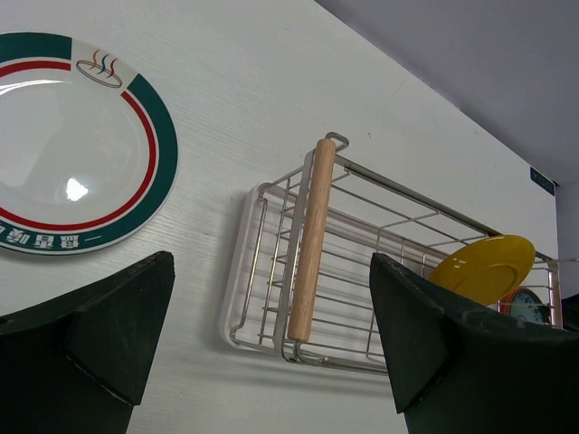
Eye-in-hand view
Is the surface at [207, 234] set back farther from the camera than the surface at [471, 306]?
Yes.
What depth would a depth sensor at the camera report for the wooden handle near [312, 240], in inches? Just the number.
9.4
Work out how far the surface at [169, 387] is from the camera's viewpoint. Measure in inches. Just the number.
13.4
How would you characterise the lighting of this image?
Rather dim, with a bright reflection at the left.
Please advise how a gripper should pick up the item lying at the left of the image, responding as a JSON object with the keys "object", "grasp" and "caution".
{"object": "plate", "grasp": "Pinch the rim with one finger above and one below, once the edge can be reached from underneath.", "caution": "Grip gently and keep it steady, as it may slip or be damaged if dropped."}
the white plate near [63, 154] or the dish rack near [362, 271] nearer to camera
white plate
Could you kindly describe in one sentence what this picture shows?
Two dark gripper fingers are positioned above a pale surface that holds a white plate with a green and red rim and a metal wire rack with a wooden handle, inside which a yellow dish and another round, red-edged item are standing.
